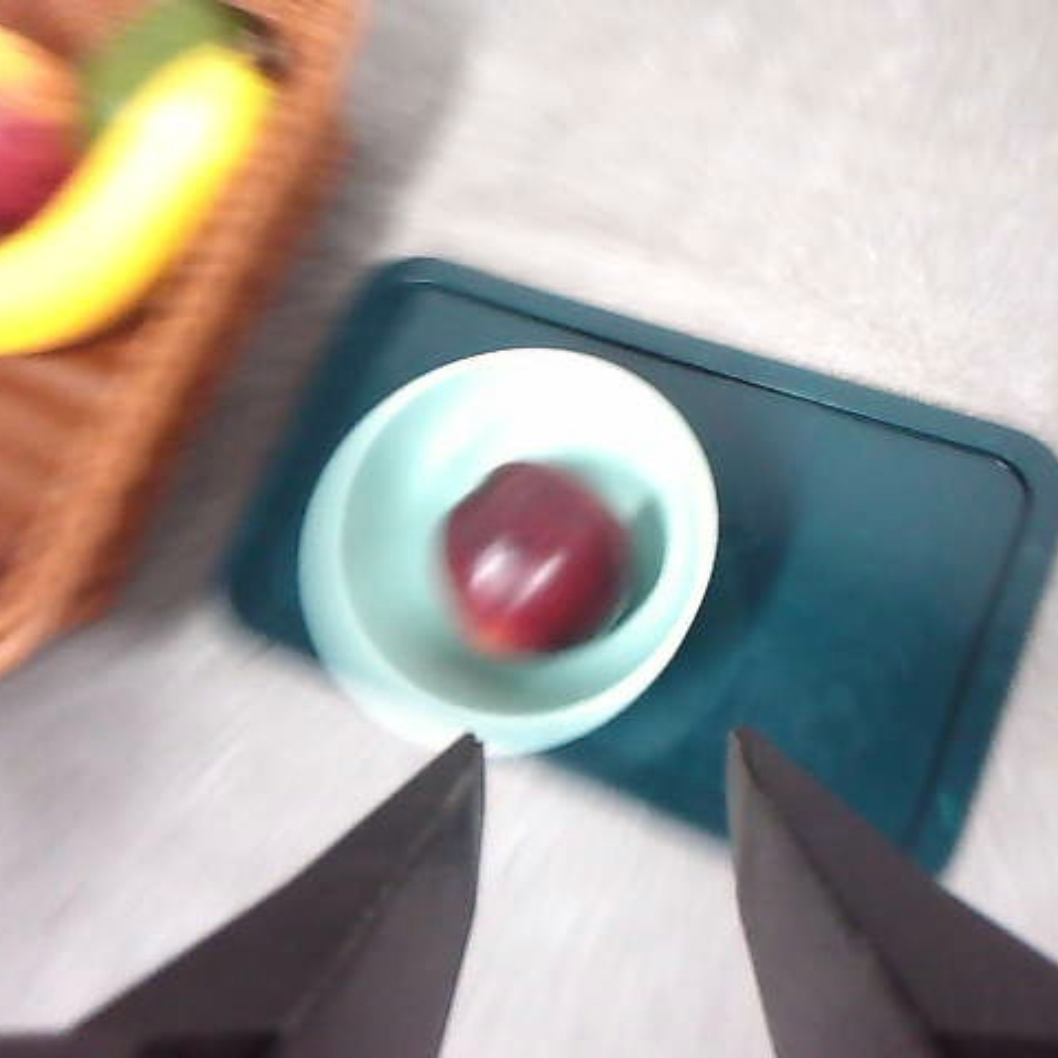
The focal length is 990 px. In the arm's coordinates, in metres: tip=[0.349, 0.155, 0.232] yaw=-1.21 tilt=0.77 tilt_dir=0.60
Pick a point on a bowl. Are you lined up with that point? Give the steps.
Bowl: pixel (576, 413)
Spot straight below the gripper: (752, 858)
Offset right in the image: about -0.045 m
Offset up in the image: about 0.133 m
Image right, in the arm's axes = (cos(yaw), sin(yaw)) = (cos(-1.21), sin(-1.21)) = (0.353, -0.936)
Image up, in the arm's axes = (-sin(yaw), cos(yaw)) = (0.936, 0.353)
Move = offset right * image right + offset up * image up = -0.045 * (0.353, -0.936) + 0.133 * (0.936, 0.353) = (0.109, 0.089) m
Target = tip + move = (0.349, 0.155) + (0.109, 0.089) = (0.458, 0.244) m
Distance to move = sqrt(0.109^2 + 0.089^2) = 0.141 m
Lined up (within 0.02 m)? 0.141 >= 0.02, so no
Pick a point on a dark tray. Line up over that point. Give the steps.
Dark tray: pixel (889, 523)
Spot straight below the gripper: (752, 858)
Offset right in the image: about 0.051 m
Offset up in the image: about 0.105 m
Image right, in the arm's axes = (cos(yaw), sin(yaw)) = (cos(-1.21), sin(-1.21)) = (0.353, -0.936)
Image up, in the arm's axes = (-sin(yaw), cos(yaw)) = (0.936, 0.353)
Move = offset right * image right + offset up * image up = 0.051 * (0.353, -0.936) + 0.105 * (0.936, 0.353) = (0.116, -0.011) m
Target = tip + move = (0.349, 0.155) + (0.116, -0.011) = (0.465, 0.144) m
Distance to move = sqrt(0.116^2 + (-0.011)^2) = 0.117 m
Already lined up (within 0.02 m)? 0.117 >= 0.02, so no
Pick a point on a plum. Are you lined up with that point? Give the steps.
Plum: pixel (532, 545)
Spot straight below the gripper: (752, 858)
Offset right in the image: about -0.053 m
Offset up in the image: about 0.082 m
Image right, in the arm's axes = (cos(yaw), sin(yaw)) = (cos(-1.21), sin(-1.21)) = (0.353, -0.936)
Image up, in the arm's axes = (-sin(yaw), cos(yaw)) = (0.936, 0.353)
Move = offset right * image right + offset up * image up = -0.053 * (0.353, -0.936) + 0.082 * (0.936, 0.353) = (0.058, 0.079) m
Target = tip + move = (0.349, 0.155) + (0.058, 0.079) = (0.407, 0.234) m
Distance to move = sqrt(0.058^2 + 0.079^2) = 0.098 m
Lined up (within 0.02 m)? 0.098 >= 0.02, so no
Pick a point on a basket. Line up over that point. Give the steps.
Basket: pixel (23, 461)
Spot straight below the gripper: (752, 858)
Offset right in the image: about -0.274 m
Offset up in the image: about 0.148 m
Image right, in the arm's axes = (cos(yaw), sin(yaw)) = (cos(-1.21), sin(-1.21)) = (0.353, -0.936)
Image up, in the arm's axes = (-sin(yaw), cos(yaw)) = (0.936, 0.353)
Move = offset right * image right + offset up * image up = -0.274 * (0.353, -0.936) + 0.148 * (0.936, 0.353) = (0.042, 0.309) m
Target = tip + move = (0.349, 0.155) + (0.042, 0.309) = (0.391, 0.464) m
Distance to move = sqrt(0.042^2 + 0.309^2) = 0.312 m
Already lined up (within 0.02 m)? 0.312 >= 0.02, so no
